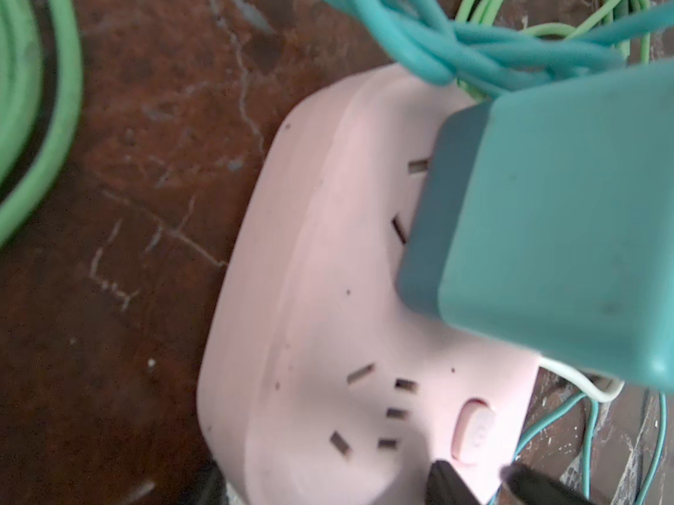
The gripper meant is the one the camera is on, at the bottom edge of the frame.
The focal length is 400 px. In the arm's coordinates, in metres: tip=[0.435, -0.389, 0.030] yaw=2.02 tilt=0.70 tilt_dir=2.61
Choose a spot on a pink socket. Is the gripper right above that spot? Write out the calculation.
Pink socket: at (314, 305)
Where the gripper would land: (321, 487)
Error right in the image ≈ -0.010 m
Error up in the image ≈ 0.045 m
Image right, in the arm's axes = (cos(yaw), sin(yaw)) = (cos(2.02), sin(2.02)) = (-0.434, 0.901)
Image up, in the arm's axes = (-sin(yaw), cos(yaw)) = (-0.901, -0.434)
Move = error right × image right + error up × image up = -0.010 × (-0.434, 0.901) + 0.045 × (-0.901, -0.434) = (-0.036, -0.029) m
Target = tip + move = (0.435, -0.389) + (-0.036, -0.029) = (0.399, -0.418) m
Distance to move = √((-0.036)² + (-0.029)²) = 0.046 m
Lined up (within 0.02 m)? 0.046 ≥ 0.02, so no
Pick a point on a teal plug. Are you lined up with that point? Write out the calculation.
Teal plug: at (589, 225)
Where the gripper would land: (321, 487)
Error right in the image ≈ 0.009 m
Error up in the image ≈ 0.059 m
Image right, in the arm's axes = (cos(yaw), sin(yaw)) = (cos(2.02), sin(2.02)) = (-0.434, 0.901)
Image up, in the arm's axes = (-sin(yaw), cos(yaw)) = (-0.901, -0.434)
Move = error right × image right + error up × image up = 0.009 × (-0.434, 0.901) + 0.059 × (-0.901, -0.434) = (-0.057, -0.017) m
Target = tip + move = (0.435, -0.389) + (-0.057, -0.017) = (0.378, -0.406) m
Distance to move = √((-0.057)² + (-0.017)²) = 0.059 m
Lined up (within 0.02 m)? 0.059 ≥ 0.02, so no
